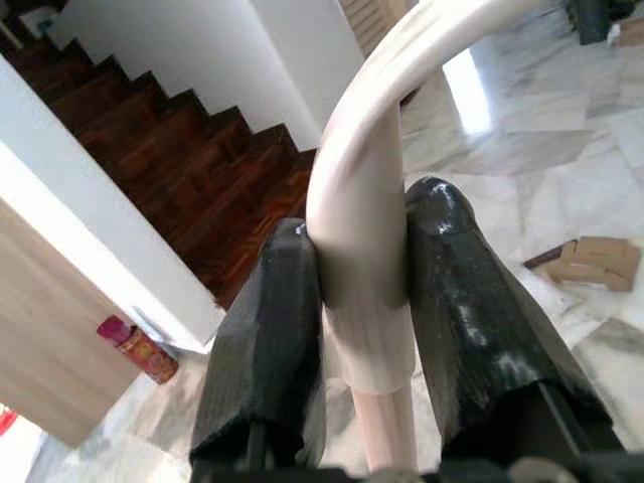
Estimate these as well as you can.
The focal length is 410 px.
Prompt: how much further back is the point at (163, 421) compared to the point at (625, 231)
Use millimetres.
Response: Roughly 319 mm.

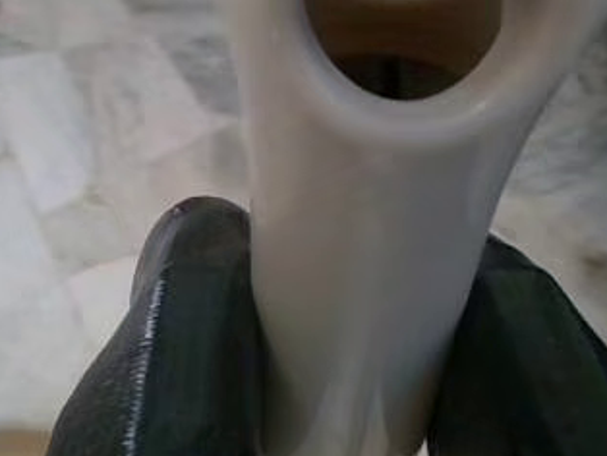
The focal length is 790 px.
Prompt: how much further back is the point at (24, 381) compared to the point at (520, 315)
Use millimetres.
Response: Roughly 830 mm.

